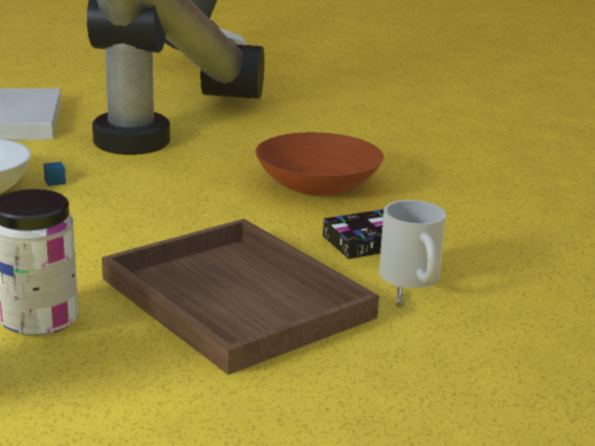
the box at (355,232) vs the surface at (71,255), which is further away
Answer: The box at (355,232)
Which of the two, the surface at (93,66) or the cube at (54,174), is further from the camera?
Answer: The surface at (93,66)
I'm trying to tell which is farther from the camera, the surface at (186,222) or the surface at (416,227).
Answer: The surface at (186,222)
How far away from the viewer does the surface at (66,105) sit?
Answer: About 1.67 m
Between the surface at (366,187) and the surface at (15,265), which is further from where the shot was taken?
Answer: The surface at (366,187)
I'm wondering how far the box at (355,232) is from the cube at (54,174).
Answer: About 0.42 m
